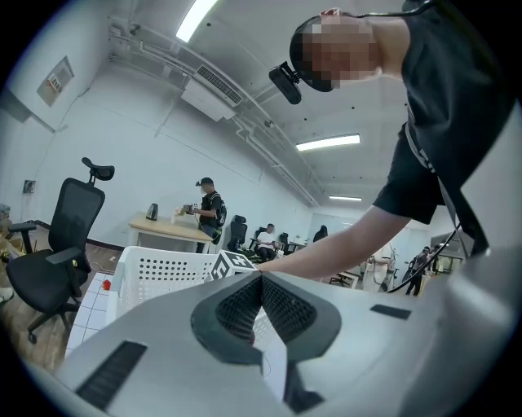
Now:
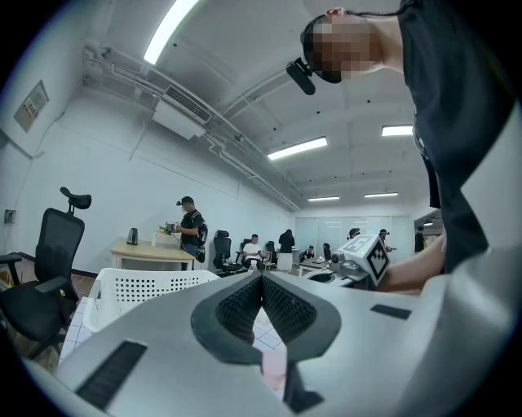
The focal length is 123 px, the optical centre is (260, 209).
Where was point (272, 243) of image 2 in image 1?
[285, 235]
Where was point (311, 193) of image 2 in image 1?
[333, 190]
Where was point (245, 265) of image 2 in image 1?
[258, 252]
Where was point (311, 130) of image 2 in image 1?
[345, 125]
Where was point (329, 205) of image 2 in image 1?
[349, 205]
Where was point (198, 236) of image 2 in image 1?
[216, 218]
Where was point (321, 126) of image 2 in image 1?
[355, 123]
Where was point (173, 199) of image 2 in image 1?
[196, 180]
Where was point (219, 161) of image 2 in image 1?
[245, 146]
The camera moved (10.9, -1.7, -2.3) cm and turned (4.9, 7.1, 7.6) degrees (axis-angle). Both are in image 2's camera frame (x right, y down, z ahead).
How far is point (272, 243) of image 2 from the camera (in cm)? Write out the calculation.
Match in image 1: (285, 235)
Lens distortion: small
Corrected for the turn = (285, 235) rotated by (-4.9, -7.1, -7.6) degrees = (274, 243)
Shift in x = 274 - 272 = 2 px, too small to triangulate
Depth ≈ 457.0 cm
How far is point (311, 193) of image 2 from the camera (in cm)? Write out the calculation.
Match in image 1: (333, 190)
Lens distortion: too large to triangulate
Depth ≈ 573.0 cm
